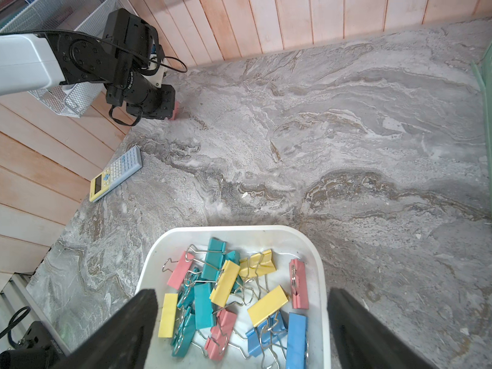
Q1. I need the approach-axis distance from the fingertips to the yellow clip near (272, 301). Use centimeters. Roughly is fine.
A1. 10 centimeters.

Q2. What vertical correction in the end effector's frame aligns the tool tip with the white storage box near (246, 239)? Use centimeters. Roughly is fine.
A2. Down: 10 centimeters.

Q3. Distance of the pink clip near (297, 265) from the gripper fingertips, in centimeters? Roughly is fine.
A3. 19 centimeters.

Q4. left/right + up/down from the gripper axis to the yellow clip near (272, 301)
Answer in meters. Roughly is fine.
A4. Right: 0.03 meters; down: 0.15 meters.

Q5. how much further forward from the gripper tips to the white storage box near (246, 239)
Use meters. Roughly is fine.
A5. 0.16 meters.

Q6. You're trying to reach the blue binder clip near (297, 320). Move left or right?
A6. Right.

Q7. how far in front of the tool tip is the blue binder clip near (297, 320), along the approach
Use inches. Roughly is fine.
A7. 3 inches.

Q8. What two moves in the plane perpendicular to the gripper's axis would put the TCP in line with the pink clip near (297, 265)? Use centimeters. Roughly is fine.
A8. Right: 7 centimeters; down: 12 centimeters.

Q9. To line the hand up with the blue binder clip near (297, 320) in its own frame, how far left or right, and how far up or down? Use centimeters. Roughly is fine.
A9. Right: 6 centimeters; down: 15 centimeters.

